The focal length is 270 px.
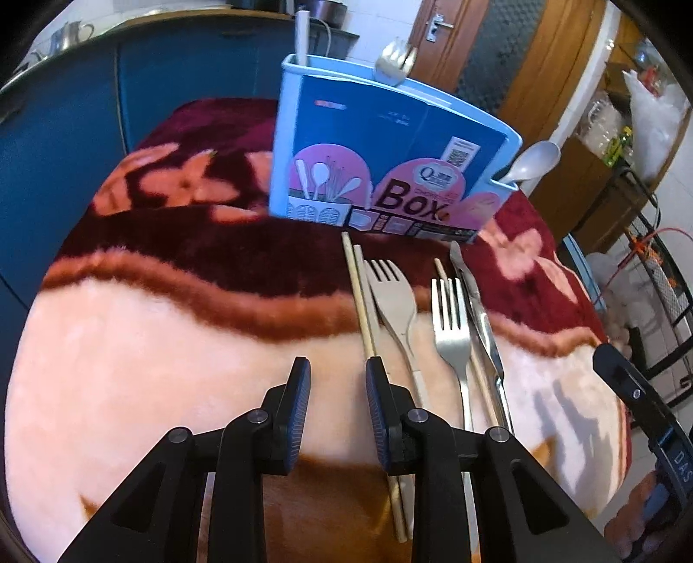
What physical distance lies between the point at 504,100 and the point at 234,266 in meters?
1.50

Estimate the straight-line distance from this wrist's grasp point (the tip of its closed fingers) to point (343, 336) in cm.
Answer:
1.7

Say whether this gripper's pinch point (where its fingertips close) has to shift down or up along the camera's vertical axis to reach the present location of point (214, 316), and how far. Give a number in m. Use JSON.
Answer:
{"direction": "up", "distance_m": 0.024}

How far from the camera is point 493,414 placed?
130 mm

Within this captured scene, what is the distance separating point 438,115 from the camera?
11.0 centimetres

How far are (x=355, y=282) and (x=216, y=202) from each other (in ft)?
0.46

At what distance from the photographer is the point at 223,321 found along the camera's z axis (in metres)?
0.13

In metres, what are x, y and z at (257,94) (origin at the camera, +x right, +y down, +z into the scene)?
(-0.276, -0.667, 0.664)

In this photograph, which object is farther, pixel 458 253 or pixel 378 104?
pixel 458 253

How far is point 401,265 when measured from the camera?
0.18 meters

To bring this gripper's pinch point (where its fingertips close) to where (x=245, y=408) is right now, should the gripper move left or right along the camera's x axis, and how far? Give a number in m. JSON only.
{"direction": "left", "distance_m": 0.043}

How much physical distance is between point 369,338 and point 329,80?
0.442ft

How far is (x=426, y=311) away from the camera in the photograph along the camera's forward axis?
0.530ft

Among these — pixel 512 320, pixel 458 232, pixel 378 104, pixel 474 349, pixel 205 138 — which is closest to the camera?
pixel 378 104

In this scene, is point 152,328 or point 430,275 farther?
point 430,275

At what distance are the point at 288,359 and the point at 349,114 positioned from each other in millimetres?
129

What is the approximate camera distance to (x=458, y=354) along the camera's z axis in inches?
5.74

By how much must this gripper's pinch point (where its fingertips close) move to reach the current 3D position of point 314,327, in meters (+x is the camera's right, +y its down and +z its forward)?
(-0.014, -0.019, 0.008)

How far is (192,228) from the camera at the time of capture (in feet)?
0.52

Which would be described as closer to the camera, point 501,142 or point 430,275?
point 501,142

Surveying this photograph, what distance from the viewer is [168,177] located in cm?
19.4

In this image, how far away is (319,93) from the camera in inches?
4.13

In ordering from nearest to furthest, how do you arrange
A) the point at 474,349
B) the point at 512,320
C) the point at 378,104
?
the point at 378,104 < the point at 474,349 < the point at 512,320

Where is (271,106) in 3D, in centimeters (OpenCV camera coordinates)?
(-10.8, -29.6, 32.9)

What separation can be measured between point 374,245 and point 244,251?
0.09 metres

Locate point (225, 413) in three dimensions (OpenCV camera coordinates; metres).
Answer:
(-0.052, 0.053, 0.105)

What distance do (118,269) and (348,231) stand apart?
0.16 meters
